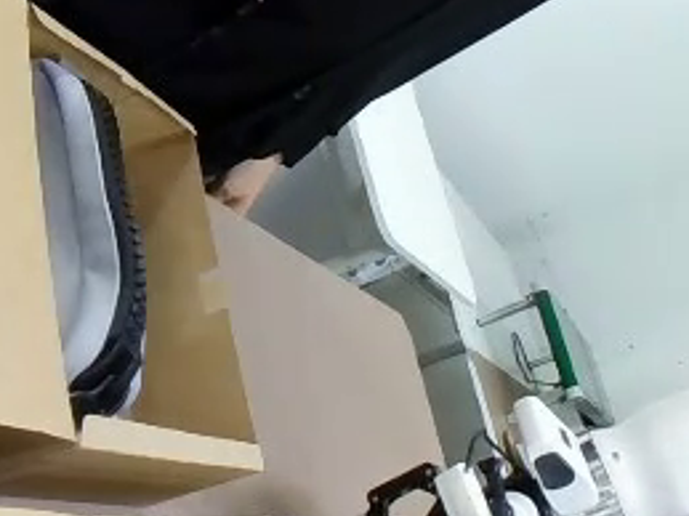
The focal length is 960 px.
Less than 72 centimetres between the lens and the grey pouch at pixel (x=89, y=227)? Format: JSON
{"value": true}

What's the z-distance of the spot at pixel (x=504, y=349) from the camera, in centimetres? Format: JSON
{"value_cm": 250.2}

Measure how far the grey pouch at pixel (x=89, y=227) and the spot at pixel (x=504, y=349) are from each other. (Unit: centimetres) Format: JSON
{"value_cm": 211.2}

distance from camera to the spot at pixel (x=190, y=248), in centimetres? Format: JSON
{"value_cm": 61.8}

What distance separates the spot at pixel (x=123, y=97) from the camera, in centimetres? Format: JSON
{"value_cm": 59.8}

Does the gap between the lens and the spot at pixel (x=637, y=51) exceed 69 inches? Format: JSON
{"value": true}

